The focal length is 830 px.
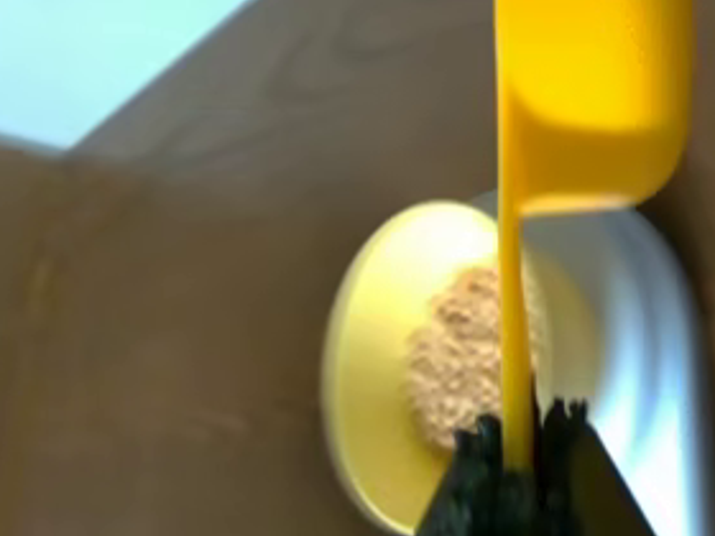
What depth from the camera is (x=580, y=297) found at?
298 mm

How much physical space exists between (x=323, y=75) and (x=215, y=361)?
0.223 meters

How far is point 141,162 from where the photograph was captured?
84.2 cm

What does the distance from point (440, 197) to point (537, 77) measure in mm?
334

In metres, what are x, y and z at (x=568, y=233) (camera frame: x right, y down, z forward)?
(0.081, -0.013, 0.311)

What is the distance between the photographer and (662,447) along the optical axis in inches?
11.21

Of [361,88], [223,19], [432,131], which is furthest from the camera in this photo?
[223,19]

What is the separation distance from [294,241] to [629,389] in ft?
1.063

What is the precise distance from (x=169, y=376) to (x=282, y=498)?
204 millimetres

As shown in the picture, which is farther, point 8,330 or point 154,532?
point 8,330

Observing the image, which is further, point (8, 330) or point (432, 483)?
point (8, 330)

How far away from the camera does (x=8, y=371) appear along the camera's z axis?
1.003 meters

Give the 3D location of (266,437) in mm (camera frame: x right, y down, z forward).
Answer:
(-55, 108, 561)

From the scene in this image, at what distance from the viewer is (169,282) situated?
73.7cm

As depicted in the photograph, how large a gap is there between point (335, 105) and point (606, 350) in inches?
12.60

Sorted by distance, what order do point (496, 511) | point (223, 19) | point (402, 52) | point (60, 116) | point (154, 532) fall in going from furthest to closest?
point (60, 116) > point (223, 19) > point (154, 532) > point (402, 52) > point (496, 511)

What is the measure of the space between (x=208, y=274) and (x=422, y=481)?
0.382 metres

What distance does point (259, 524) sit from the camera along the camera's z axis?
0.552 m

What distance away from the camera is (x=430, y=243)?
331 millimetres

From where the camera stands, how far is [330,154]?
1.816 ft

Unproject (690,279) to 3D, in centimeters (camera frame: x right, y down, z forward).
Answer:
(13.0, 0.5, 30.9)

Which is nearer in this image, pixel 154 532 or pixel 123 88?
pixel 154 532

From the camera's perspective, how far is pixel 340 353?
14.05 inches
